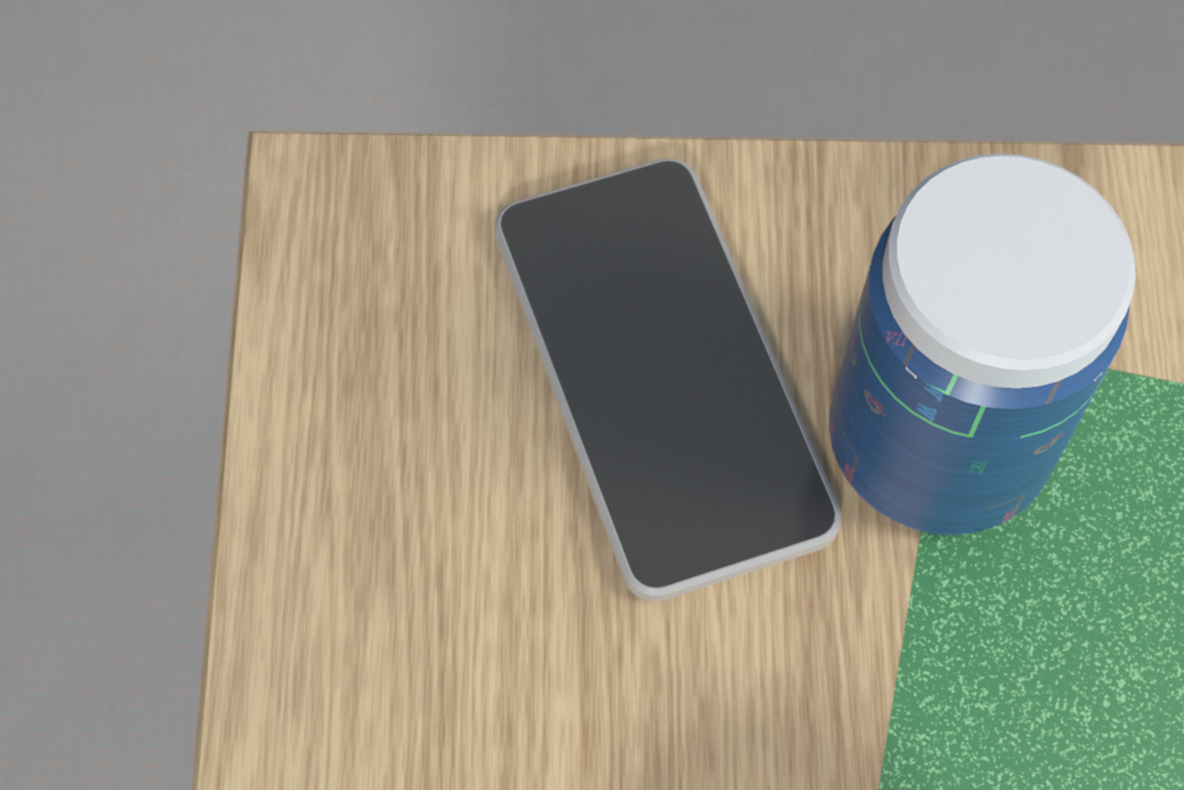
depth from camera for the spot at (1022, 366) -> 22.0 inches
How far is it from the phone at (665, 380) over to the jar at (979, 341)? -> 5.5 inches
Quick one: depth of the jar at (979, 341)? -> 22.1 inches
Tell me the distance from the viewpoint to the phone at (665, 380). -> 26.6 inches
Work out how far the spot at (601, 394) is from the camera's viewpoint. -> 26.5 inches
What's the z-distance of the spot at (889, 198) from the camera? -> 28.2 inches
